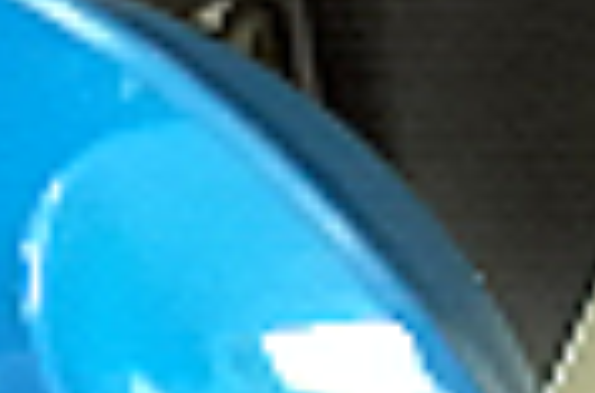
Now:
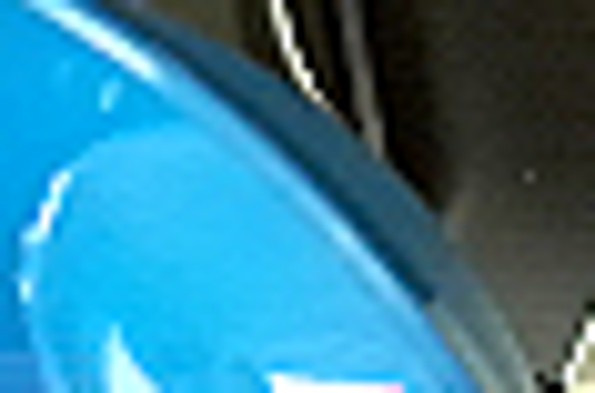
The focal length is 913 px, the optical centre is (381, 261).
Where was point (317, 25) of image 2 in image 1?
hidden
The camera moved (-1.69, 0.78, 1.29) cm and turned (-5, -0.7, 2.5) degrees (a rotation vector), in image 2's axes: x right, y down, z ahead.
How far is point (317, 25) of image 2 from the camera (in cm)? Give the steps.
In image 1: hidden, so can't triangulate
Depth ≈ 40.9 cm
